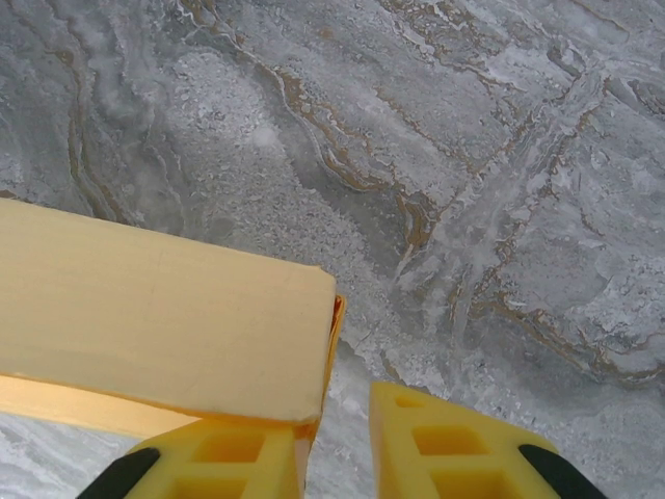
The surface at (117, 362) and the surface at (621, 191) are 10.5 inches apart.
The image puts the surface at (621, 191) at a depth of 9.2 inches.
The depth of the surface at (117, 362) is 3.4 inches.
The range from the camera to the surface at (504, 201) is 8.9 inches.
